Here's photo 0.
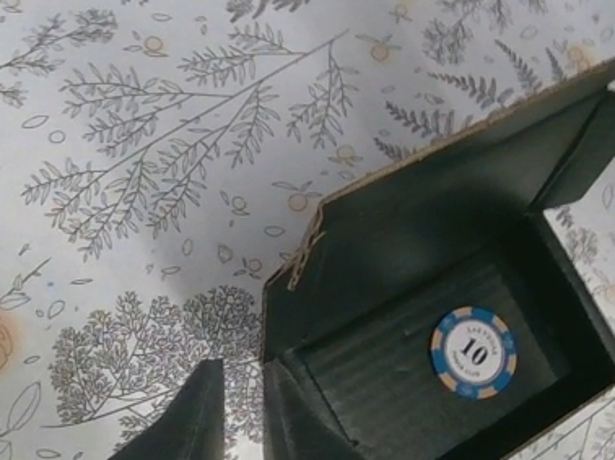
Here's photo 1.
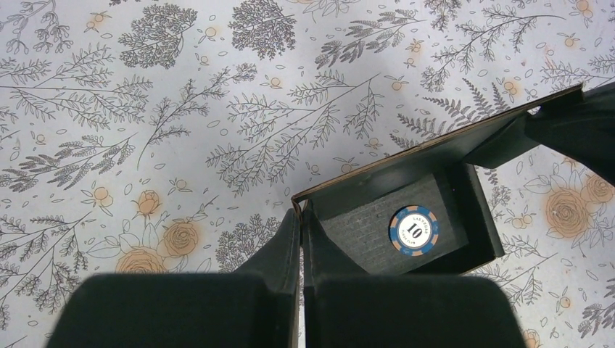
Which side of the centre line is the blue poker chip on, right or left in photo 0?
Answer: right
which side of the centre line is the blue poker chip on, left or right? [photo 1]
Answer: right
